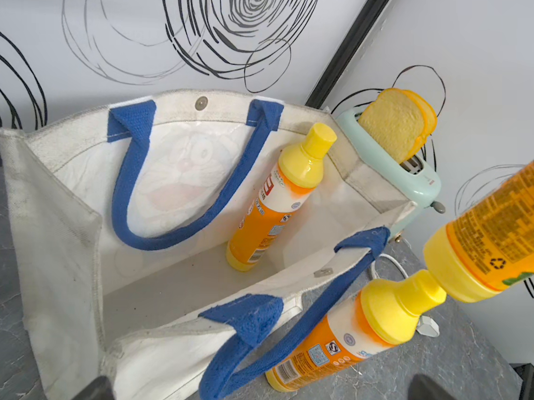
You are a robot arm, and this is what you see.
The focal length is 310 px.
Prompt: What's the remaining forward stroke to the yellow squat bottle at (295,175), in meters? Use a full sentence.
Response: Only counting the approach direction, the yellow squat bottle at (295,175) is forward of the fingertip plane by 0.251 m.

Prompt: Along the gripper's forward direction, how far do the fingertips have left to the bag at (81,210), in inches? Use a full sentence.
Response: The gripper's remaining advance to be level with the bag at (81,210) is 3.1 in.

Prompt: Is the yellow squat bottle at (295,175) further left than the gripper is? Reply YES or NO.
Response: NO

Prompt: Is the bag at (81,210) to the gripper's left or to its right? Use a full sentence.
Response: Horizontally, the bag at (81,210) is offset from the gripper to the left.

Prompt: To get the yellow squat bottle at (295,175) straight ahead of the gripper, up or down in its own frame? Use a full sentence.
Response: For pointing at the yellow squat bottle at (295,175), the required vertical shift in the tool frame is down.

